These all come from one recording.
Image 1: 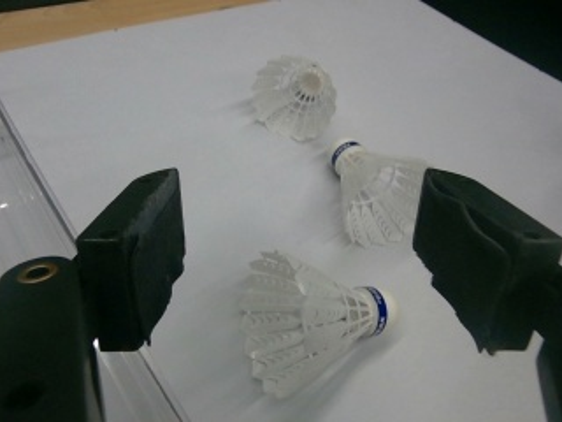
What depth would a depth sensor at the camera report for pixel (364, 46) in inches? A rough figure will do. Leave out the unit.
17
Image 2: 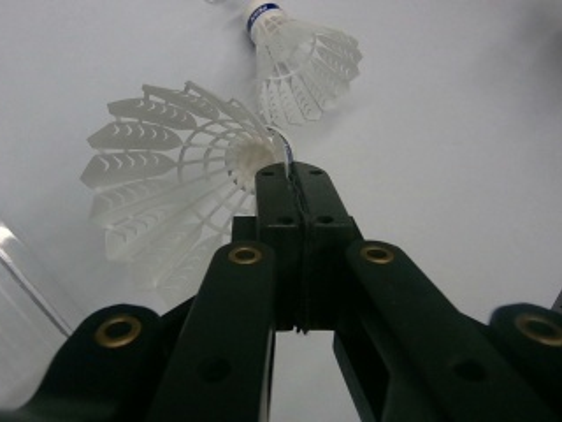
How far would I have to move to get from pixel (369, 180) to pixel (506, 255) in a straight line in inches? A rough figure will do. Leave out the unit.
4
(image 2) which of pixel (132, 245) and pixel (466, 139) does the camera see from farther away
pixel (466, 139)
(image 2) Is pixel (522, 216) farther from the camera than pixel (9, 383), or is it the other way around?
pixel (522, 216)
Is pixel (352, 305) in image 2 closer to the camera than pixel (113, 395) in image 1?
yep
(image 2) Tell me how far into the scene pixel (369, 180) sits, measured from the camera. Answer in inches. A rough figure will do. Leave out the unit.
10
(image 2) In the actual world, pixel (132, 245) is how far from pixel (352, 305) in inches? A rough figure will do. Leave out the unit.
4
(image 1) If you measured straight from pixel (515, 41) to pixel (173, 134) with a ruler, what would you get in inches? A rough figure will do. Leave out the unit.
20
